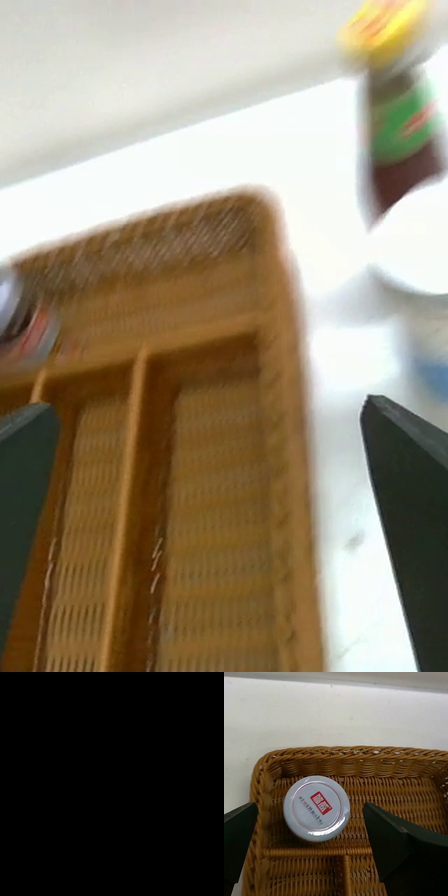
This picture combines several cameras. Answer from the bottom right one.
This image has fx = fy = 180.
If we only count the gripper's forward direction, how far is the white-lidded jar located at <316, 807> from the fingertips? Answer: 8 millimetres
